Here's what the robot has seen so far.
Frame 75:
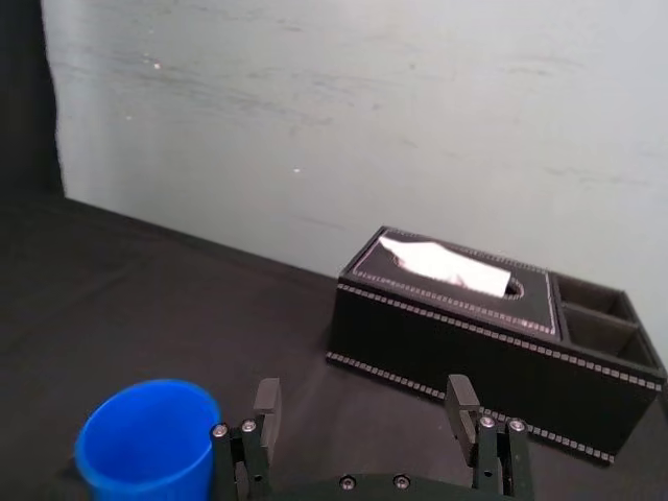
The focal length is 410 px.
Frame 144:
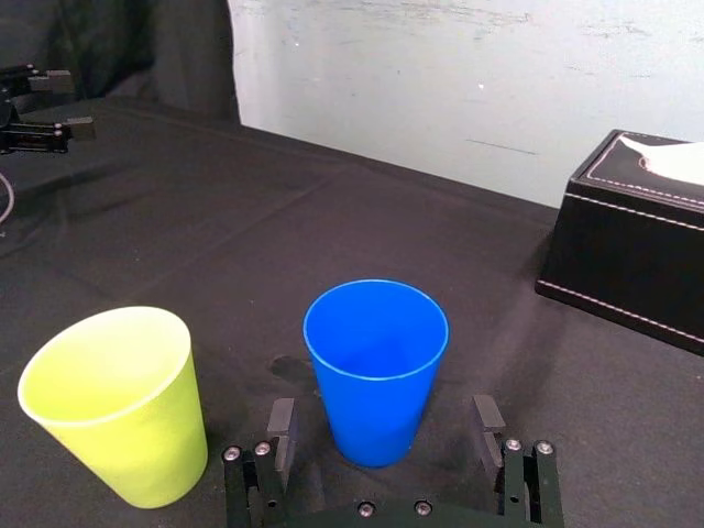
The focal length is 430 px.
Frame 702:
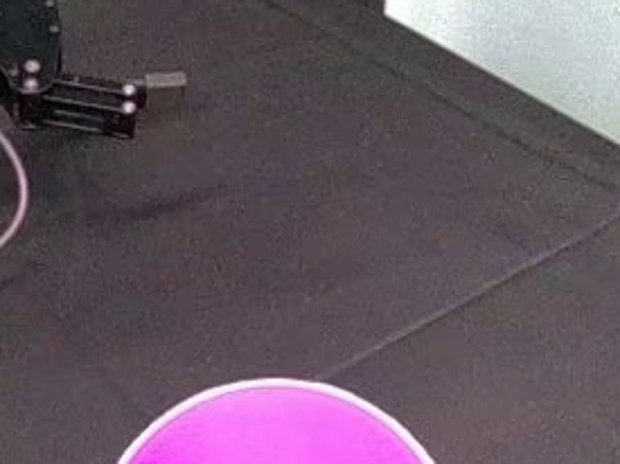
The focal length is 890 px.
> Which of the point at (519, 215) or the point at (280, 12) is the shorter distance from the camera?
point at (519, 215)
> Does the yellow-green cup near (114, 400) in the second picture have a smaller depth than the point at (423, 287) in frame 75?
yes
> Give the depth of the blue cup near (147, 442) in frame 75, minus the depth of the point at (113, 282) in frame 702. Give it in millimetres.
-208
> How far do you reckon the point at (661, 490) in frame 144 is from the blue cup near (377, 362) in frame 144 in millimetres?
154
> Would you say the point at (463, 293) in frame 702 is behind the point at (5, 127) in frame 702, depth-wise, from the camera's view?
no
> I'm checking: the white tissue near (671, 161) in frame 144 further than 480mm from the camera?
no
